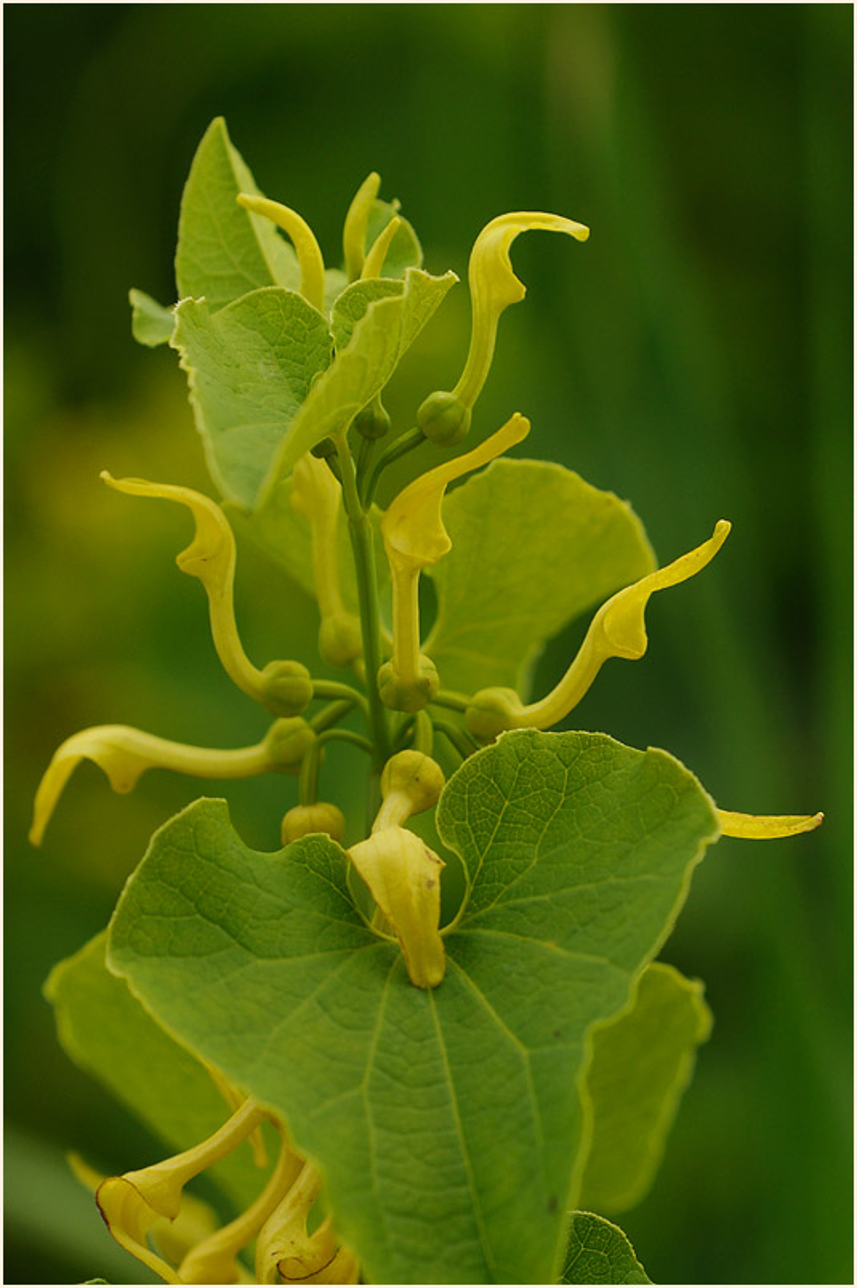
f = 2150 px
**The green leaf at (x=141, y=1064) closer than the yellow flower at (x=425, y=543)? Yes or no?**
no

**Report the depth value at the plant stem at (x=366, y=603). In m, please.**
Looks like 0.195 metres.

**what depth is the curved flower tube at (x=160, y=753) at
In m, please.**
Approximately 0.203 metres.

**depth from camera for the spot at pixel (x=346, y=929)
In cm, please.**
It's 18.2 centimetres away.

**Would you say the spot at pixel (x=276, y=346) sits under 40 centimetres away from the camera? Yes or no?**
yes

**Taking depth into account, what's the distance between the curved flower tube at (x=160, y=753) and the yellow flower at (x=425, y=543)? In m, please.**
I get 0.034 metres.

